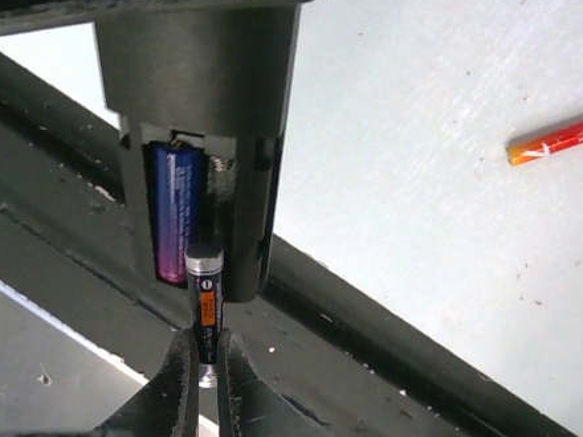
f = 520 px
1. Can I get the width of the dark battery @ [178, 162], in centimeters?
1.0 cm
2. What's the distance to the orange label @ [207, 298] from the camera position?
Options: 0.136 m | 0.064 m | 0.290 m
0.136 m
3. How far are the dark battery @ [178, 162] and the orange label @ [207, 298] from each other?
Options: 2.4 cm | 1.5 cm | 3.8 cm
3.8 cm
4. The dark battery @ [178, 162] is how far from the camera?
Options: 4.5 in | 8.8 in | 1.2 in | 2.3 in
4.5 in
